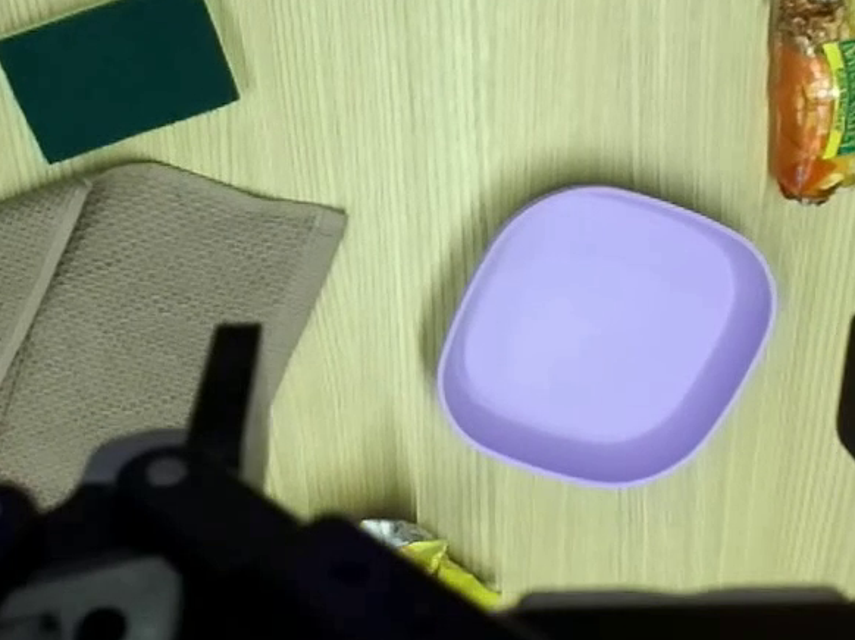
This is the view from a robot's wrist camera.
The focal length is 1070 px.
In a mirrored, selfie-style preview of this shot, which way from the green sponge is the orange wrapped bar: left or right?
left
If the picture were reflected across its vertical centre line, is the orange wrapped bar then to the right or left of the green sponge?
left
